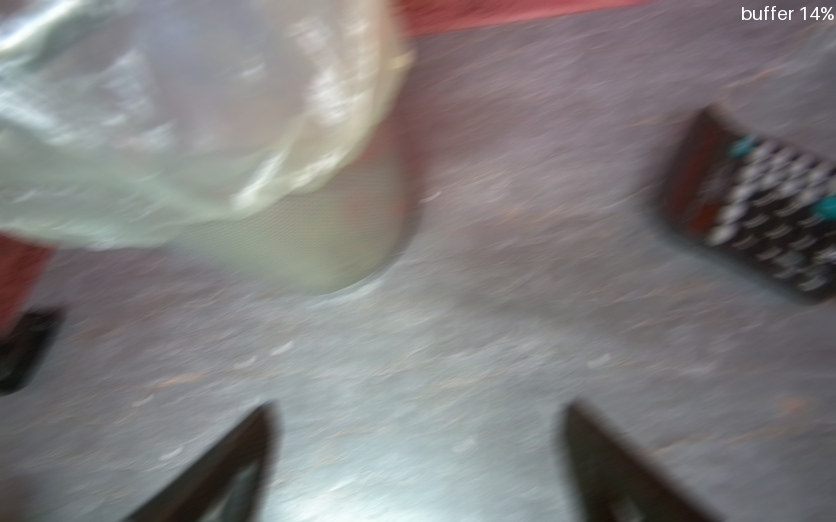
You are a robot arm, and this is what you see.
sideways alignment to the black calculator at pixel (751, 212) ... right: 28.8 cm
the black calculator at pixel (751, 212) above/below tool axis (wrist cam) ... up: 0.7 cm
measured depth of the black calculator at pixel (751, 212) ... 25.0 cm
